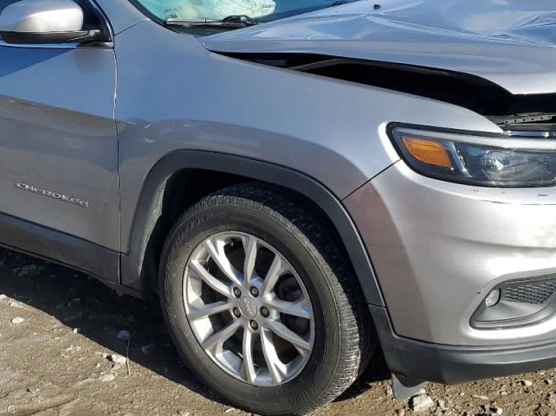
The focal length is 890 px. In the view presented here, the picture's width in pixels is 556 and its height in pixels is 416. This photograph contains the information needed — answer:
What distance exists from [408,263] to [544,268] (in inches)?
15.1

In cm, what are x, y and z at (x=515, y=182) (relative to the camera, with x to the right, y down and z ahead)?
(68, -8, 261)

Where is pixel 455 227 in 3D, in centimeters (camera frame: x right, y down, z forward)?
(50, 5, 258)

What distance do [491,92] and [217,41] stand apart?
3.05ft

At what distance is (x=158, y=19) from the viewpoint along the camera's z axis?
3215 millimetres

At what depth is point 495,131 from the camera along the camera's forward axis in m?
2.61

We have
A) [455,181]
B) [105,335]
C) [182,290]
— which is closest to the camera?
[455,181]

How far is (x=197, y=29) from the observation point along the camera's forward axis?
10.5ft

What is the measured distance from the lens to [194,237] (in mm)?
3081

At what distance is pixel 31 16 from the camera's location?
3047mm

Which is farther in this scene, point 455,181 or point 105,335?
point 105,335

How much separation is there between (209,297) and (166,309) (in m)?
0.17

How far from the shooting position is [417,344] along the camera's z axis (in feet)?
9.02

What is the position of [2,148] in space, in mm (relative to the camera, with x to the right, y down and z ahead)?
(-1120, -241, 3544)

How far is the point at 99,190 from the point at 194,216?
0.46 metres

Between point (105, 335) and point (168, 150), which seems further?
point (105, 335)

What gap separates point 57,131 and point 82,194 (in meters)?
0.26

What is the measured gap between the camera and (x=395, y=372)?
2.87 metres

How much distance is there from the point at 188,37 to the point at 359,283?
3.46ft

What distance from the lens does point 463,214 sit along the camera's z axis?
257 centimetres

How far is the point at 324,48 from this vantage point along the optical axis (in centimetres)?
283

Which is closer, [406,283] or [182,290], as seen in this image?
[406,283]

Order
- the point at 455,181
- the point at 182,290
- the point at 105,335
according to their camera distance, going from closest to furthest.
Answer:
the point at 455,181, the point at 182,290, the point at 105,335
